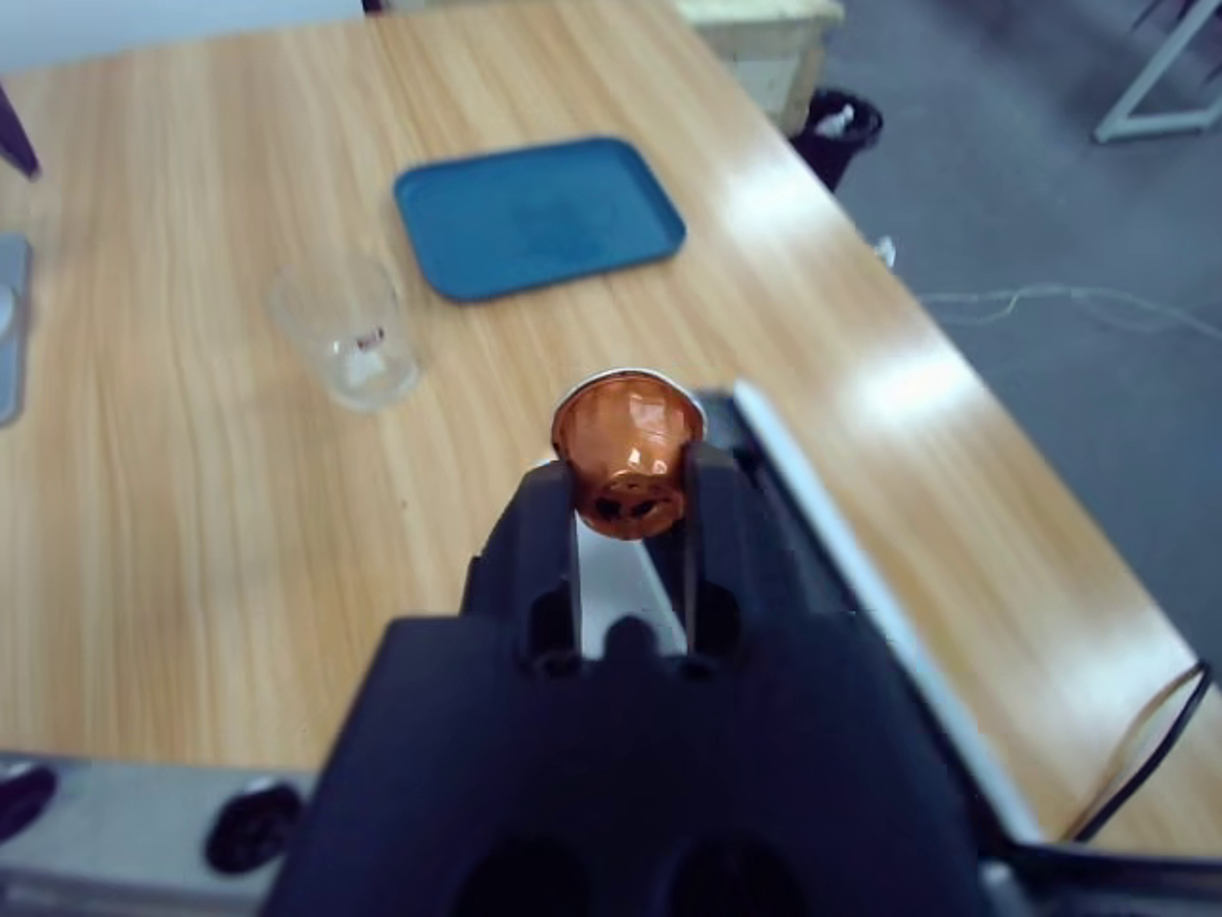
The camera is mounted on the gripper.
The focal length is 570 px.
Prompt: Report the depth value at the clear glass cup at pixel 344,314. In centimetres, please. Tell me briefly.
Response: 43.8cm or so.

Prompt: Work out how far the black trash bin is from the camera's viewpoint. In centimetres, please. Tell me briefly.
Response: 152.3cm from the camera.

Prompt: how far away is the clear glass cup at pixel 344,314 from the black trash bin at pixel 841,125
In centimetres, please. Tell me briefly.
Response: Roughly 158.5cm.

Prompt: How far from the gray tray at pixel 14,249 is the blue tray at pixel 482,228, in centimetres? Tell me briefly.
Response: ~37.9cm

